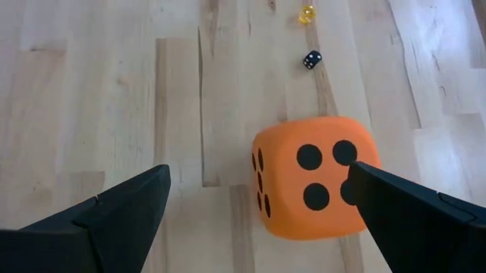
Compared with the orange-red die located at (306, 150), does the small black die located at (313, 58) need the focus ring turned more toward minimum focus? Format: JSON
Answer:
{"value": "no"}
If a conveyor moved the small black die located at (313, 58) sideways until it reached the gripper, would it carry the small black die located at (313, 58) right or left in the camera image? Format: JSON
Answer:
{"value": "left"}
